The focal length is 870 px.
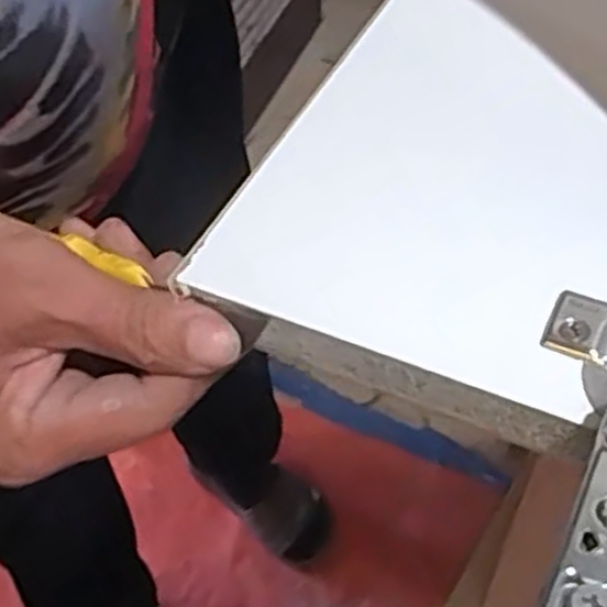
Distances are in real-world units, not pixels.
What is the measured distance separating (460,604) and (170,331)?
31.1cm

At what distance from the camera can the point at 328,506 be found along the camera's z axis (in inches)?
45.21

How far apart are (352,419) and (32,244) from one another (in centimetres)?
103.9

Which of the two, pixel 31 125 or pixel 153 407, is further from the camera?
pixel 31 125

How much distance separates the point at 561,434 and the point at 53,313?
0.143m

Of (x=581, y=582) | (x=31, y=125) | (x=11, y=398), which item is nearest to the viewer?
(x=581, y=582)

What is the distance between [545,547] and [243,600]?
2.478 feet

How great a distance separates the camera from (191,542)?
116.2 centimetres

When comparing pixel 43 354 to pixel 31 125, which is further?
pixel 31 125

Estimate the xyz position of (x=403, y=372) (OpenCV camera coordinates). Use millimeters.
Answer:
(28, 19, 243)

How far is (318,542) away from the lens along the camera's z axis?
113.3 cm

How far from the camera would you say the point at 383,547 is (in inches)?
41.89

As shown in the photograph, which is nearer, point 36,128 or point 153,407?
point 153,407

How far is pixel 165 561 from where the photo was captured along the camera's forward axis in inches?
44.48

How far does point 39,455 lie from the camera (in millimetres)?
252

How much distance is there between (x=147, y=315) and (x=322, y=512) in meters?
0.937

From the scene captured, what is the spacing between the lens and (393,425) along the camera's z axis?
4.141 feet

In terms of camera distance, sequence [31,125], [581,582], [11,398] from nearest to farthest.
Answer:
[581,582] < [11,398] < [31,125]

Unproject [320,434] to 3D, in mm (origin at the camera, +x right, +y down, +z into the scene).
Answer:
(24, 184, 1206)

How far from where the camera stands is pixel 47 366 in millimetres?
258

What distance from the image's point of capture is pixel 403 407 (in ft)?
4.208

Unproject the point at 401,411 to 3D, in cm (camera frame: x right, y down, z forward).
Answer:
(14.7, 16.2, 128.3)

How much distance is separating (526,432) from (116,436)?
11.9 cm
